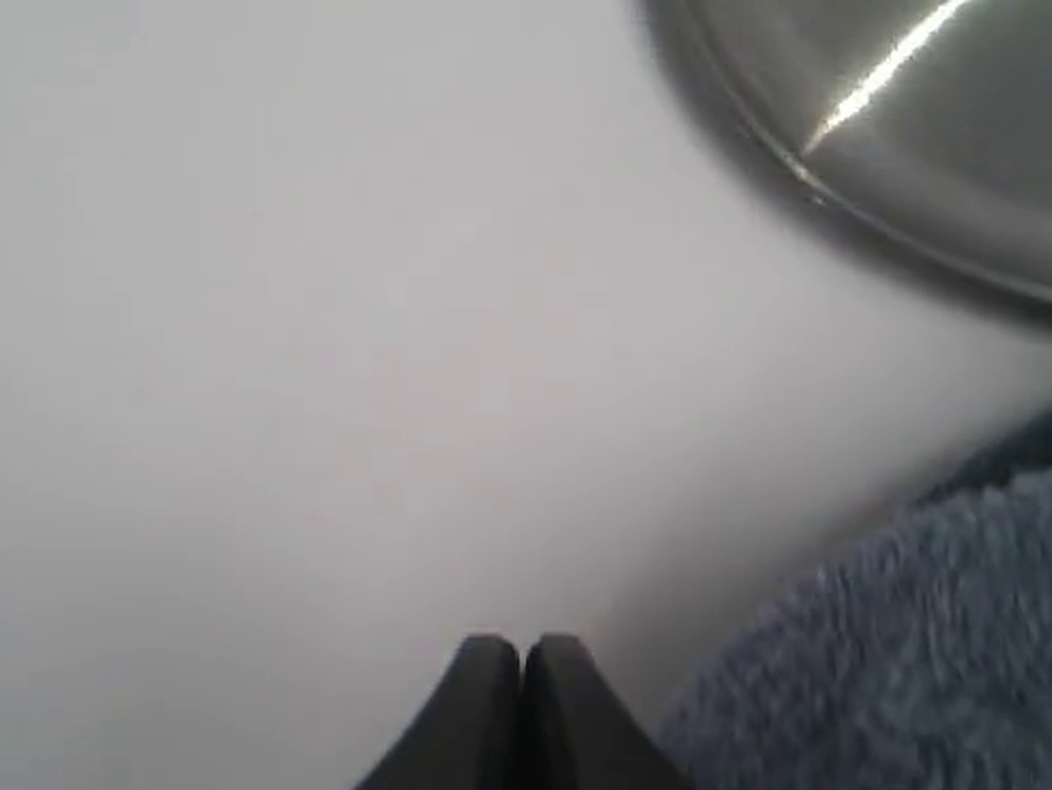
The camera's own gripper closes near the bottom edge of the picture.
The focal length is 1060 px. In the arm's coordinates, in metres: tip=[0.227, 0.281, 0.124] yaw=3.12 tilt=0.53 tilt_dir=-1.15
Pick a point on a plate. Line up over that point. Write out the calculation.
Plate: at (982, 129)
Where the gripper would land: (639, 680)
Offset right in the image: about 0.079 m
Offset up in the image: about 0.130 m
Image right, in the arm's axes = (cos(yaw), sin(yaw)) = (cos(3.12), sin(3.12)) = (-1.000, 0.022)
Image up, in the arm's axes = (-sin(yaw), cos(yaw)) = (-0.022, -1.000)
Move = offset right * image right + offset up * image up = 0.079 * (-1.000, 0.022) + 0.130 * (-0.022, -1.000) = (-0.082, -0.128) m
Target = tip + move = (0.227, 0.281) + (-0.082, -0.128) = (0.145, 0.153) m
Length of the move = sqrt((-0.082)^2 + (-0.128)^2) = 0.152 m
Already lined up (within 0.02 m)? 0.152 >= 0.02, so no
